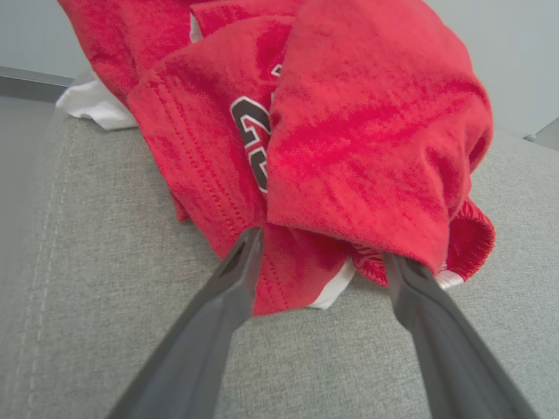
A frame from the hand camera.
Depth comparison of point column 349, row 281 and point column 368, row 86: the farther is point column 349, row 281.
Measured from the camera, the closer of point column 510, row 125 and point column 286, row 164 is point column 286, row 164.
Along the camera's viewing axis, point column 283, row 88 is 4 inches out.
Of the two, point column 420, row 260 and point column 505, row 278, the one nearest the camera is point column 420, row 260.
